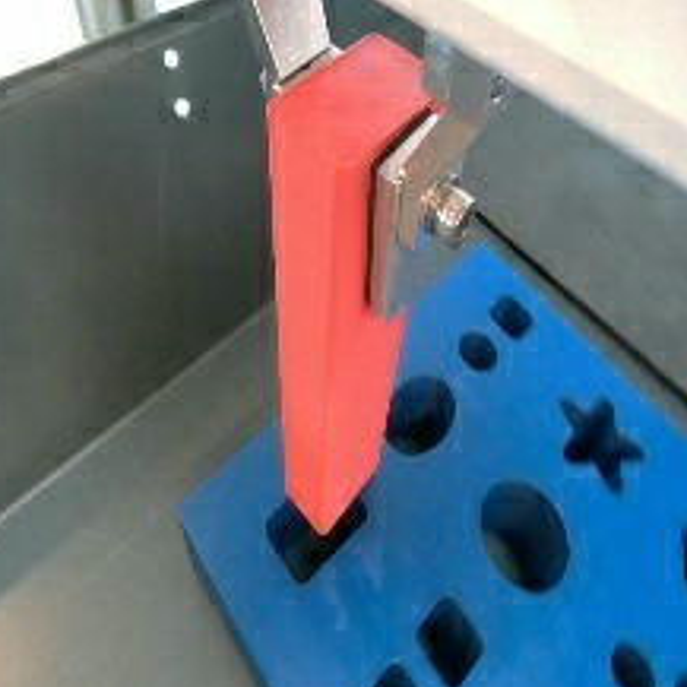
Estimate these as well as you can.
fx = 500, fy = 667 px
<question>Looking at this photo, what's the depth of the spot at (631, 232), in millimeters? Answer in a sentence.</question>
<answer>The z-distance from the camera to the spot at (631, 232) is 363 mm.</answer>
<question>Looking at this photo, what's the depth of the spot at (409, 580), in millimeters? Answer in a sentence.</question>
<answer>The z-distance from the camera to the spot at (409, 580) is 221 mm.</answer>
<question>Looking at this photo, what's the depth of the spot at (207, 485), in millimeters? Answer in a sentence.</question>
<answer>The z-distance from the camera to the spot at (207, 485) is 231 mm.</answer>
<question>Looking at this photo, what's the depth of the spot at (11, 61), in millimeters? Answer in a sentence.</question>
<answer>The z-distance from the camera to the spot at (11, 61) is 262 mm.</answer>
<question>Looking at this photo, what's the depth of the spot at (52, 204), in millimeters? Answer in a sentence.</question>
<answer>The z-distance from the camera to the spot at (52, 204) is 231 mm.</answer>
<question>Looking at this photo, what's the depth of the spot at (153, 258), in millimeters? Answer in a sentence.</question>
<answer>The z-distance from the camera to the spot at (153, 258) is 279 mm.</answer>
